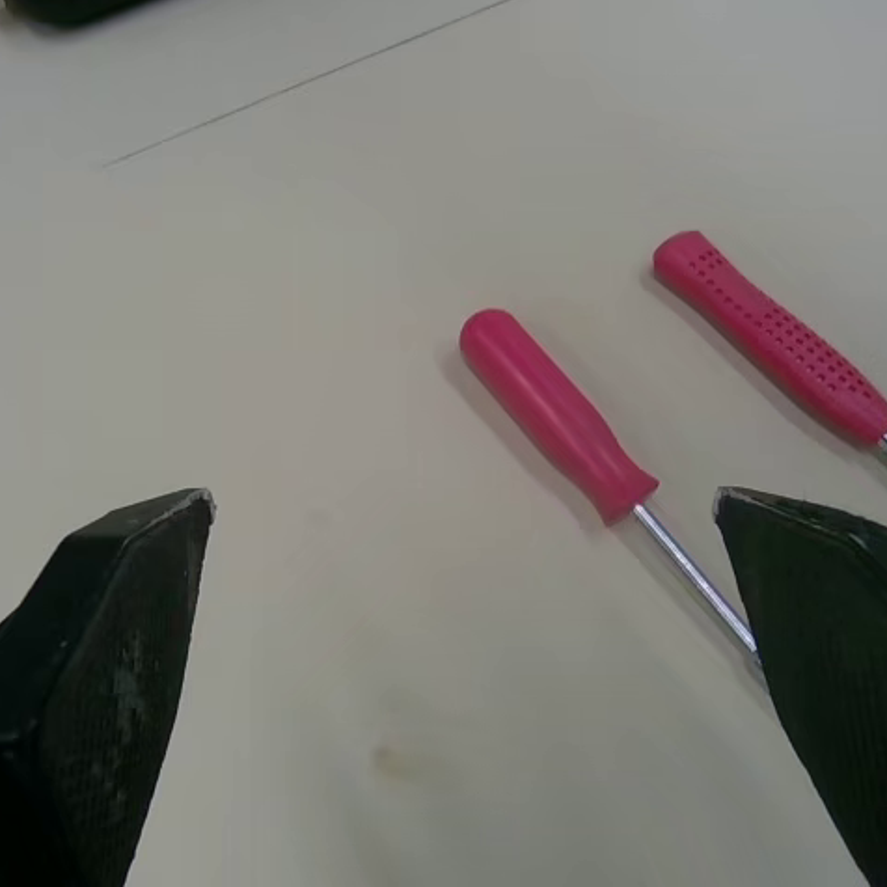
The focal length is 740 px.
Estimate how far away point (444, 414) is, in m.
0.253
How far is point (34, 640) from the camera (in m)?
0.061
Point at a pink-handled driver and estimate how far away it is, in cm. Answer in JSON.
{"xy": [552, 410], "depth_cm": 23.7}
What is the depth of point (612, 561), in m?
0.227
